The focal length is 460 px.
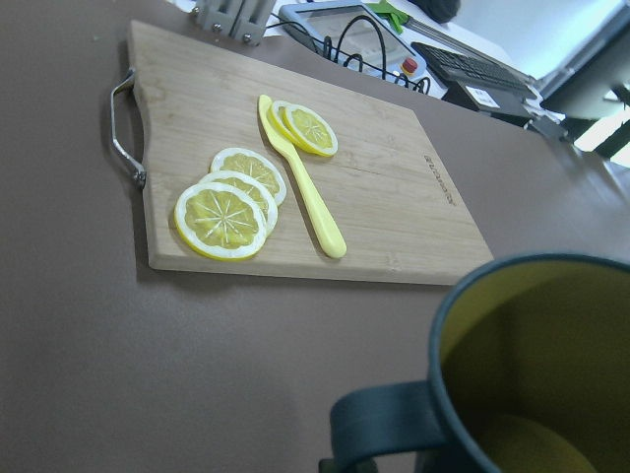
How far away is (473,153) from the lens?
2.034ft

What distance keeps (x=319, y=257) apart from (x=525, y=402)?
0.581 ft

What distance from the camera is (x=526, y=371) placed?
15.8 cm

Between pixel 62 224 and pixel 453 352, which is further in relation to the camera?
pixel 62 224

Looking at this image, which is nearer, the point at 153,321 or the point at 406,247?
the point at 153,321

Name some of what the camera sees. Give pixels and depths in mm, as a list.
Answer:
- handle (384, 425): 115 mm

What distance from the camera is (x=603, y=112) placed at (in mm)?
950

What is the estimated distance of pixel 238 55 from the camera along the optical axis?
1.404 feet

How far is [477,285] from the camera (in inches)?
5.01

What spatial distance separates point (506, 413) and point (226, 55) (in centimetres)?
37.1

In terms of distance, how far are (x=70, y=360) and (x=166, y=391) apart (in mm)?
48

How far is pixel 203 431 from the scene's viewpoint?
0.753ft

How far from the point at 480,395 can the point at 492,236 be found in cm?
37.0

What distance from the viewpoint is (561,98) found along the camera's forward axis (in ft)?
2.81

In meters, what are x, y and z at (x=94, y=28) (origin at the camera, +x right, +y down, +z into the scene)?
(-0.181, -0.173, 0.374)

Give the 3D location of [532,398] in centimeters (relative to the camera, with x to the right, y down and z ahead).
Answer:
(7.8, 5.8, 16.5)

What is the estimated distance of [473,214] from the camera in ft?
1.70

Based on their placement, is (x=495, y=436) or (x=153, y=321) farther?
(x=153, y=321)
